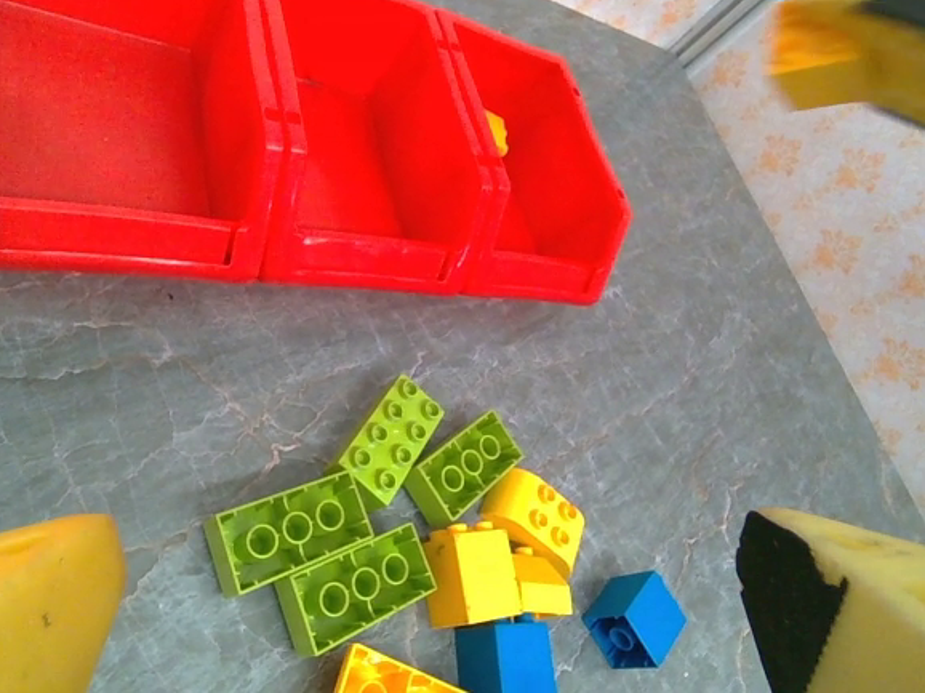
(1) Which item is farther from the fingertips of the robot's gripper, the green lego near [352, 589] or the three-bin red tray near [178, 100]?
Solution: The three-bin red tray.
(2) Which is it in the photo: is the three-bin red tray near [178, 100] up or down from the blue brick near [634, 620]?
Solution: Up.
(3) Would going 31 cm forward take the gripper's fingertips beyond the blue brick near [634, 620]? (yes/no)
Solution: Yes.
(4) Should the gripper translate right or left in the image frame to increase separation from the blue brick near [634, 620]?
Solution: Left.
